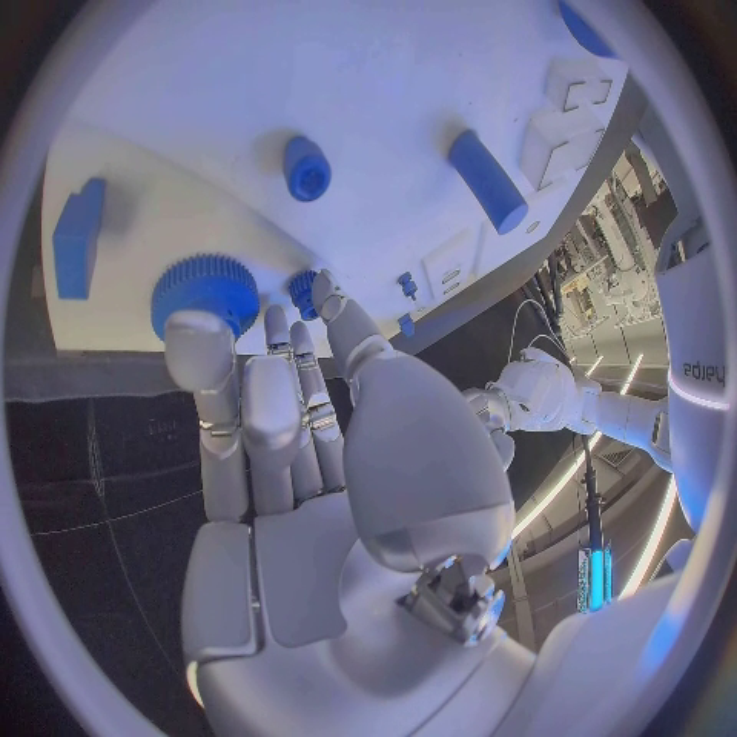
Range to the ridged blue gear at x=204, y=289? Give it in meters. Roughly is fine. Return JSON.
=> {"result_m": 0.08}
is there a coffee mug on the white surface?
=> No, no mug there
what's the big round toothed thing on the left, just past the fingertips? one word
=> Gear
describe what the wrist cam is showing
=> A grey robot hand reaches toward a white board with blue gears, pegs and other blue parts on it, with another robot arm and lit equipment off to the right.
